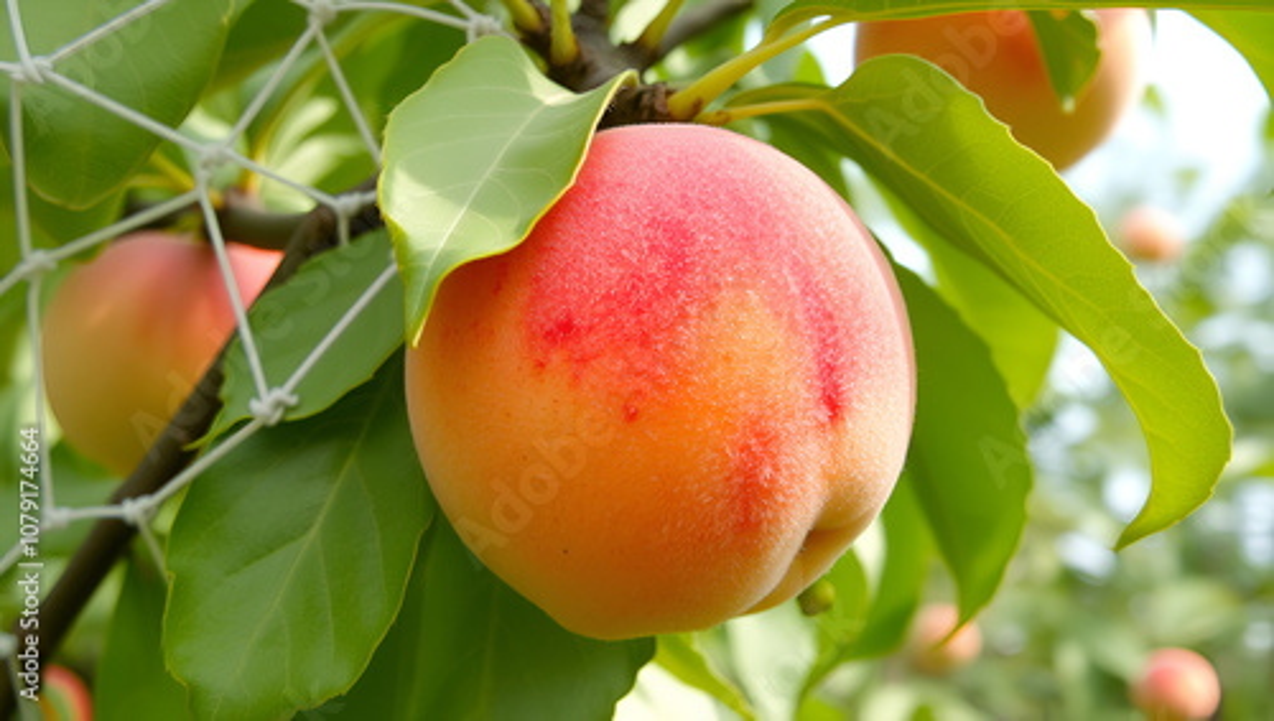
What is the distance between the large green leaf at (1033, 256) and the small background fruit at (1025, 72), measured point to point? A rough figure will do.
About 11 cm.
Tell me the distance from the viewpoint to the small background fruit at (1025, 72). A rough figure will do.
About 46 cm.
Kindly provide the distance between the spot at pixel (760, 217) and the spot at pixel (696, 587). A rough figure will do.
About 6 cm.
How far back from the lens is the large green leaf at (1033, 256)? A rough figure will do.
About 36 cm.
Give the depth of the spot at pixel (760, 217) relative to the camera. A rough figure will do.
About 34 cm.
Measure how far the spot at pixel (837, 261) and the spot at pixel (1186, 475) are from each other. A rough figure will do.
About 7 cm.
Estimate the camera's range to the spot at pixel (837, 261). A rough figure will do.
About 35 cm.
